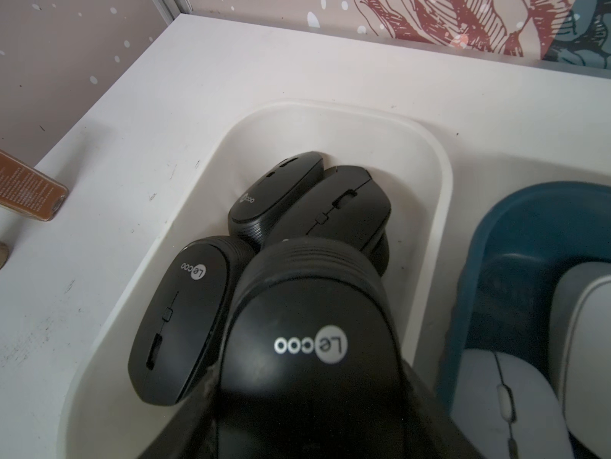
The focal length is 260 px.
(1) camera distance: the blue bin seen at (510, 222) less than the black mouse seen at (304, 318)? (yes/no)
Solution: no
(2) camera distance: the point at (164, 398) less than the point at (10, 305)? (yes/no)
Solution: yes
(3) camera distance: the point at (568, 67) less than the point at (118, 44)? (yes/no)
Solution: yes
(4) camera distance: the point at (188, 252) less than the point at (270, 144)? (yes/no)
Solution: yes
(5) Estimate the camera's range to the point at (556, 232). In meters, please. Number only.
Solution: 0.145
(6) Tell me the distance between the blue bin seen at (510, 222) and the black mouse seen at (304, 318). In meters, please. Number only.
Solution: 0.136
